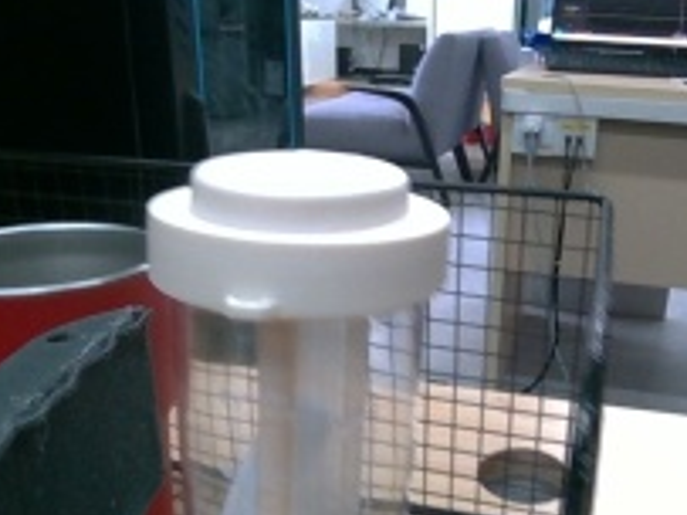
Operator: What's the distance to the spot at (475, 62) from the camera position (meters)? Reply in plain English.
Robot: The camera is 3.3 metres from the spot at (475, 62).
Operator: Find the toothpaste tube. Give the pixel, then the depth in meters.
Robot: I can't answer that: there isn't a toothpaste tube in the photo.
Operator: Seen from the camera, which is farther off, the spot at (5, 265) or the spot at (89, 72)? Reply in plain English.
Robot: Farther: the spot at (89, 72)
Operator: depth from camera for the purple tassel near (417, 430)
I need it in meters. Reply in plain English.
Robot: I don't see a purple tassel.
